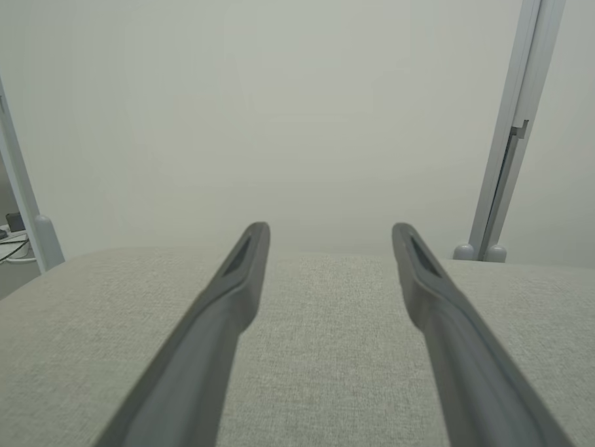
(1) How far back from the lens is the power strip near column 4, row 250? A rough figure will do.
Solution: 119 cm
(2) Find the depth of pixel column 220, row 125. A rough figure will do.
Solution: 66 cm
(3) camera to the pale post near column 506, row 148 distance pls
A rough figure will do.
Solution: 57 cm
